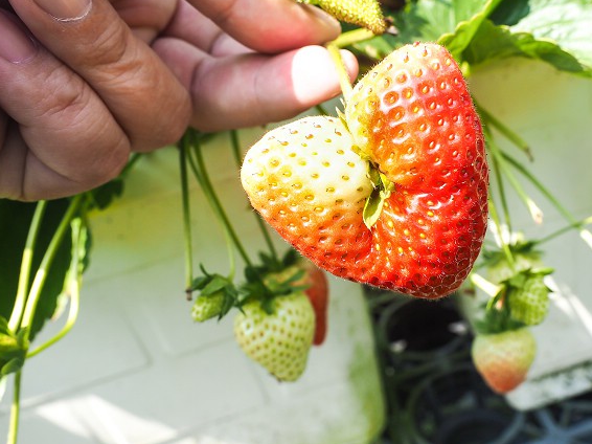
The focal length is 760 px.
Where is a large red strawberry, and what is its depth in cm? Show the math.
Pixel: (383, 179)
Edge pixels: (291, 242), (475, 112)
Size in pixels = √((475 - 291)² + (242 - 112)²) = 225 px
Real size ≈ 4.7 cm
Depth = focal length × real size / size in pixels = 760 × 4.7 / 225 = 15.9 cm
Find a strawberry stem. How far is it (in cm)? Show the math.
Pixel: (185, 211)
Edge pixels: (187, 131), (189, 288)
Size in pixels = √((189 - 187)² + (288 - 131)²) = 157 px
Real size ≈ 4.9 cm
Depth = focal length × real size / size in pixels = 760 × 4.9 / 157 = 23.7 cm
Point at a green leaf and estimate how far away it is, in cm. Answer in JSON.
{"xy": [554, 32], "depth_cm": 23.4}
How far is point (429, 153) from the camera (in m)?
0.152
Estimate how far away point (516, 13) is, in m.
0.244
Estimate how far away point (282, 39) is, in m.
0.206
